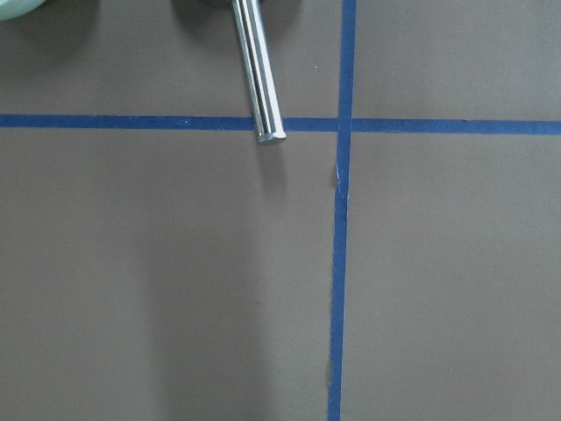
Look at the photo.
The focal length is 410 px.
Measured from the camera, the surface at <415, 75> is 295 millimeters away.
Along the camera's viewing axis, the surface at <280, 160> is 305 millimeters out.
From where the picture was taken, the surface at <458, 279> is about 308 millimeters away.
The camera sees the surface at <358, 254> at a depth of 309 millimeters.
